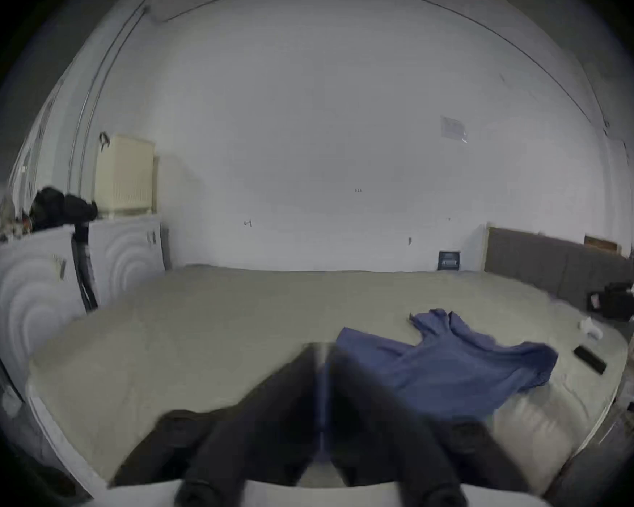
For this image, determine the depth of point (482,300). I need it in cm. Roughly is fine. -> 65 cm
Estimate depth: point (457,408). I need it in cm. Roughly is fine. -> 23 cm
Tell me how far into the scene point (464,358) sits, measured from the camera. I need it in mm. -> 348 mm
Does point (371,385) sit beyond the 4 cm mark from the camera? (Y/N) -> Y
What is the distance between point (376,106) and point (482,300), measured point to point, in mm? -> 1218 mm
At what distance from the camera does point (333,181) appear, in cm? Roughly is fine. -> 113 cm
